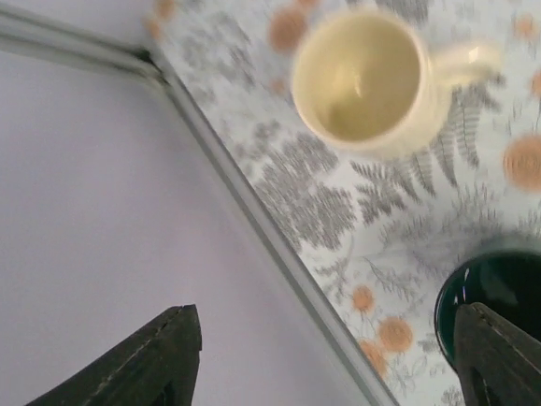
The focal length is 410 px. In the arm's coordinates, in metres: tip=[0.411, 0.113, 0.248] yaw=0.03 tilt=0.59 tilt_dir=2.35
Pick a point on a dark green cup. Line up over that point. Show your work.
Dark green cup: pixel (512, 277)
Going straight down, the gripper lands at: (456, 219)
Offset right in the picture ≈ 0.039 m
Offset up in the picture ≈ -0.025 m
Picture right, in the arm's axes = (cos(yaw), sin(yaw)) = (cos(0.03), sin(0.03)) = (1.000, 0.030)
Picture up, in the arm's axes = (-sin(yaw), cos(yaw)) = (-0.030, 1.000)
Move = offset right × picture right + offset up × picture up = 0.039 × (1.000, 0.030) + (-0.025) × (-0.030, 1.000) = (0.040, -0.024) m
Target = tip + move = (0.411, 0.113) + (0.040, -0.024) = (0.451, 0.089) m
Distance to move = √(0.040² + (-0.024)²) = 0.047 m
Lined up to begin with (within 0.02 m)? 0.047 ≥ 0.02, so no
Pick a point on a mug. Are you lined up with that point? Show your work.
Mug: pixel (372, 87)
Going straight down, the gripper lands at: (456, 219)
Offset right in the picture ≈ -0.062 m
Offset up in the picture ≈ 0.106 m
Picture right, in the arm's axes = (cos(yaw), sin(yaw)) = (cos(0.03), sin(0.03)) = (1.000, 0.030)
Picture up, in the arm's axes = (-sin(yaw), cos(yaw)) = (-0.030, 1.000)
Move = offset right × picture right + offset up × picture up = -0.062 × (1.000, 0.030) + 0.106 × (-0.030, 1.000) = (-0.065, 0.104) m
Target = tip + move = (0.411, 0.113) + (-0.065, 0.104) = (0.346, 0.217) m
Distance to move = √((-0.065)² + 0.104²) = 0.123 m
Lined up (within 0.02 m)? 0.123 ≥ 0.02, so no
